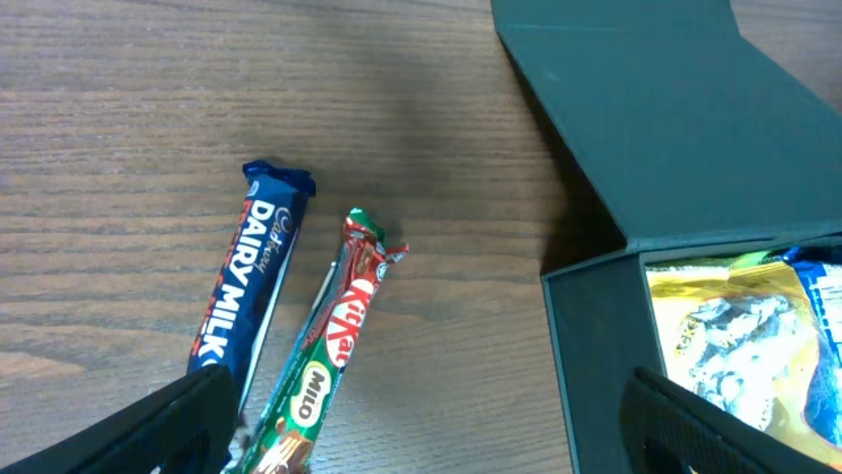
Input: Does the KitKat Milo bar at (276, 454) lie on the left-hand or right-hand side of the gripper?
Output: Left.
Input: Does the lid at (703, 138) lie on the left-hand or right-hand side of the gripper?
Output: Right.
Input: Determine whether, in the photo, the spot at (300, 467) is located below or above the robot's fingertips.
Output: Below.
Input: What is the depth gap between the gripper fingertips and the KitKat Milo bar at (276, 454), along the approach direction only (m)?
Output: 0.051 metres.
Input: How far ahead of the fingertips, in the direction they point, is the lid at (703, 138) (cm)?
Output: 15.9 centimetres.
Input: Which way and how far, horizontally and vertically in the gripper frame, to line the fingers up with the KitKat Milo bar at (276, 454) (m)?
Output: Left: 0.062 metres, down: 0.090 metres.
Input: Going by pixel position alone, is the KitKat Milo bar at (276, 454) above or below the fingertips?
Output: Below.
